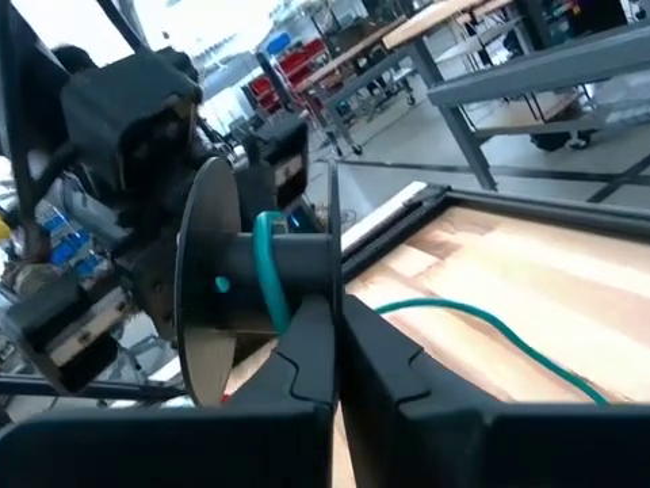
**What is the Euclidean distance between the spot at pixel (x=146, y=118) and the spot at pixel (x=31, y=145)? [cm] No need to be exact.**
7

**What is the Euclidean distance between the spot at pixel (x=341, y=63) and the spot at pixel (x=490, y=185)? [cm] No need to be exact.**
297

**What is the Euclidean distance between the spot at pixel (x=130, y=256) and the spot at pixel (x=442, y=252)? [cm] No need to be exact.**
48

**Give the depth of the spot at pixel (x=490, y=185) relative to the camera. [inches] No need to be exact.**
85

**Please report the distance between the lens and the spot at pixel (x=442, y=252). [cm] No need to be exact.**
60

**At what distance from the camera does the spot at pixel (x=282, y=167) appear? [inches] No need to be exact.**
10

